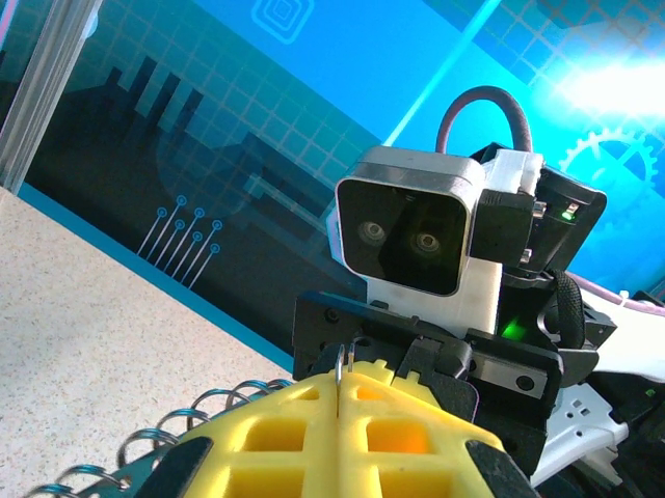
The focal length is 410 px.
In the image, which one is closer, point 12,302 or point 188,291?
point 12,302

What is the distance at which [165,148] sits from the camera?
0.669 m

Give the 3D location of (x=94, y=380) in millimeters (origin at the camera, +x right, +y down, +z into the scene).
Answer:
(-277, 154, 466)

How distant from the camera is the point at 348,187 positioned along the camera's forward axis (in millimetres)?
136

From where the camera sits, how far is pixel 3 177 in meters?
0.668

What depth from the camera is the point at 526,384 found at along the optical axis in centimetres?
14.8

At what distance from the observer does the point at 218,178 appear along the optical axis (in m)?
0.677

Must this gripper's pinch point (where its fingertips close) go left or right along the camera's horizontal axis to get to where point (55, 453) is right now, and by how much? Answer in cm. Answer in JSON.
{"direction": "left", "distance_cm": 26.4}

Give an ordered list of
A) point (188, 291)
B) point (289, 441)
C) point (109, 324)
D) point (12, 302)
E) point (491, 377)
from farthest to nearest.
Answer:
point (188, 291) > point (109, 324) > point (12, 302) > point (491, 377) > point (289, 441)

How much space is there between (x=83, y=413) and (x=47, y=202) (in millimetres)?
436

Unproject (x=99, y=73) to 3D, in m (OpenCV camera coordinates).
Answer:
(-0.373, -0.281, 0.640)

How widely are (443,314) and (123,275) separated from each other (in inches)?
24.27

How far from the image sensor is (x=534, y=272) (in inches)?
8.15

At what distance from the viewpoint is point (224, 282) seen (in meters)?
0.733

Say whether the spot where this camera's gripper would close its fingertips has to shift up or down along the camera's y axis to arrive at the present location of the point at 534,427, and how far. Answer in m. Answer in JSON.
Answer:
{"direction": "down", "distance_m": 0.031}

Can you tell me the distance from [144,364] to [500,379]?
0.500m

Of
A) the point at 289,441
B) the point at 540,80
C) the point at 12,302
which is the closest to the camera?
the point at 289,441

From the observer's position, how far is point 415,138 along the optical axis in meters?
0.632

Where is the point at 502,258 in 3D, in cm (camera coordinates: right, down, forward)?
(5.5, 0.3, 13.0)

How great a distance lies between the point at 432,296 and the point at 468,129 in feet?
1.748

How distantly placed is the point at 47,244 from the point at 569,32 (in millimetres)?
823

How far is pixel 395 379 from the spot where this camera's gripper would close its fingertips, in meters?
0.042

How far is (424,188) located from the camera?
4.81 inches

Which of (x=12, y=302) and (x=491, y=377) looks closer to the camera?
(x=491, y=377)

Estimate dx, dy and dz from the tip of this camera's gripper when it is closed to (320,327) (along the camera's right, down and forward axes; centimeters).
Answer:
(-0.6, -0.2, 7.2)

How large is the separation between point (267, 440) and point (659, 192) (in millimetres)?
779

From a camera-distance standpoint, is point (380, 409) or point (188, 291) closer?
point (380, 409)
